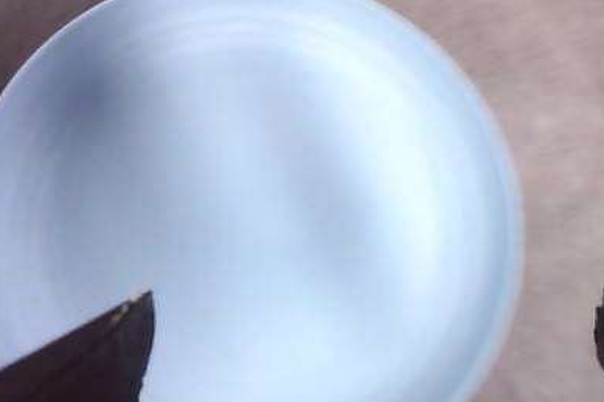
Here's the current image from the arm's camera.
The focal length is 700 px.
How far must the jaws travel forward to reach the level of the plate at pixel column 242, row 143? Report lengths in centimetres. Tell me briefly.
Roughly 15.8 centimeters.
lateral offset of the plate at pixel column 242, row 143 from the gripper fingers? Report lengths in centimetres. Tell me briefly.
Best guess: 5.4 centimeters to the left.
